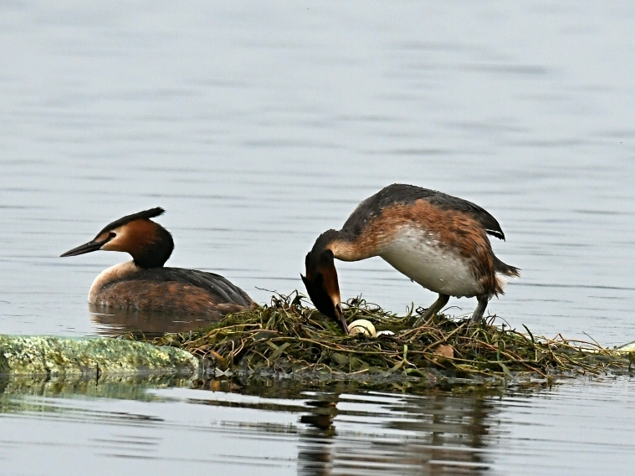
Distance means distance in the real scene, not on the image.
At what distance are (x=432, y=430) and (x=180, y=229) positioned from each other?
19403 millimetres

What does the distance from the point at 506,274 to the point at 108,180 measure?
2040 cm

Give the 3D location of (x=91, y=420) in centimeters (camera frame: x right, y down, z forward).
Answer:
(-111, 90, 1636)

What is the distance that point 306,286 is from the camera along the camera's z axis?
19906 millimetres

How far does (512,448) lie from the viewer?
1598 centimetres

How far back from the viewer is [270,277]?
30.3 meters

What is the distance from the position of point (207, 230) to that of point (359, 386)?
674 inches

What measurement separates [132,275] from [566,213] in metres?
11.6

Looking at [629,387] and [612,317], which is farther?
[612,317]

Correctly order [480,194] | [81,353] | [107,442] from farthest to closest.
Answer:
[480,194] → [81,353] → [107,442]

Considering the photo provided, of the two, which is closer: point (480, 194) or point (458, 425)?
point (458, 425)

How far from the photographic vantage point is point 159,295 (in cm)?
2822

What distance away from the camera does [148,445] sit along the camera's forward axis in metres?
15.3

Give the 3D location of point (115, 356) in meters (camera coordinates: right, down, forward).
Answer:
(-1.17, 0.69, 19.25)

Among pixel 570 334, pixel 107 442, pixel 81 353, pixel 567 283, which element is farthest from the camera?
pixel 567 283

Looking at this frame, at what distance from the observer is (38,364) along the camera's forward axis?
18.7 metres

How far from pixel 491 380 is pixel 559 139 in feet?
121

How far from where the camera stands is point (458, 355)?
19.9 m

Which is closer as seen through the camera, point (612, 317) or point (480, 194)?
point (612, 317)

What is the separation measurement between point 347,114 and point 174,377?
4372cm

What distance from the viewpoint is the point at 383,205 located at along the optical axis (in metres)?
21.1

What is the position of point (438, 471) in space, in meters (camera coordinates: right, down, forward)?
(0.55, 1.05, 14.96)

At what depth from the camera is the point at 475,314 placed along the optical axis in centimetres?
2238
